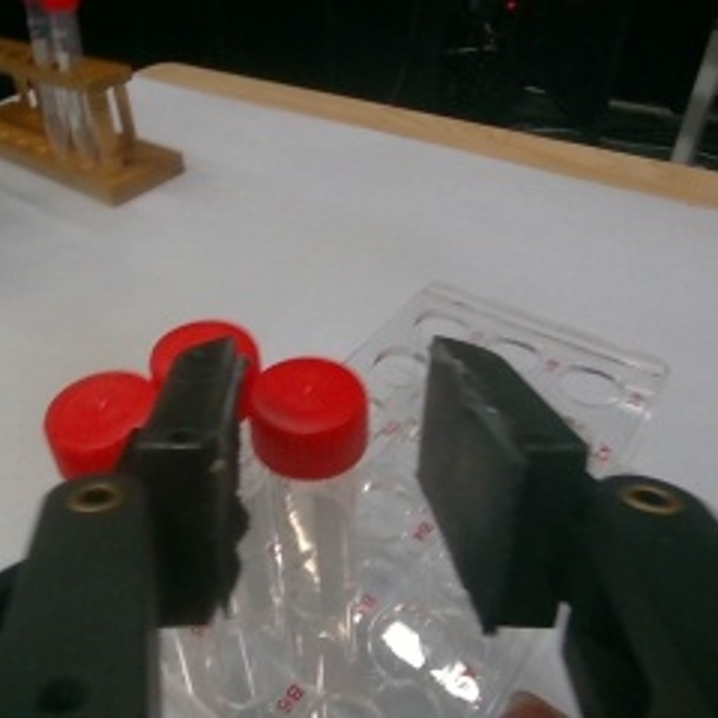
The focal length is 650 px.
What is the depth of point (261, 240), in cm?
39.9
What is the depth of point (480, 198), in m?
0.41
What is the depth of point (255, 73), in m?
1.74
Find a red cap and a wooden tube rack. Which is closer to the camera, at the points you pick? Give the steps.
Red cap: pixel (103, 405), depth ≈ 9.1 cm
Wooden tube rack: pixel (130, 163), depth ≈ 46.9 cm
Compare the depths: 9.1 < 46.9
Closer to the camera: red cap
